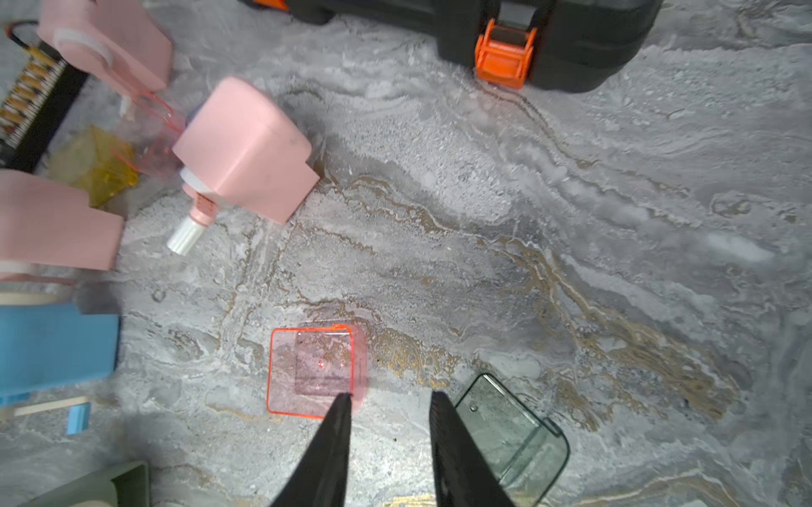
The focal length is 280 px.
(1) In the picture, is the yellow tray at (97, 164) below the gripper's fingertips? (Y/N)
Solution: N.
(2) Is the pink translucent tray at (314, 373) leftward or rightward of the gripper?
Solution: Left.
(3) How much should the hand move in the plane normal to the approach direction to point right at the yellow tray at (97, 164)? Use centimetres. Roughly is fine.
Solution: Left 27 centimetres; up 4 centimetres.
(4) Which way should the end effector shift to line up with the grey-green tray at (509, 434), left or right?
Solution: Right.
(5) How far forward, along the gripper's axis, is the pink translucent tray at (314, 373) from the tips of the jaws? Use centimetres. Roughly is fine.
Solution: About 9 centimetres.
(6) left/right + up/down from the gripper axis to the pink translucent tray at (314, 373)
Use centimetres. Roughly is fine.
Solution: Left 6 centimetres; down 9 centimetres.
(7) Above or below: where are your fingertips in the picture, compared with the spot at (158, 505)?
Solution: Above.
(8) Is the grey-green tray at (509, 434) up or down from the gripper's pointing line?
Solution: Down.
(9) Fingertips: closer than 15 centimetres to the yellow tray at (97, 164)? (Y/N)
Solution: N.
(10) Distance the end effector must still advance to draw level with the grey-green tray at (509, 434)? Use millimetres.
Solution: About 51 millimetres.
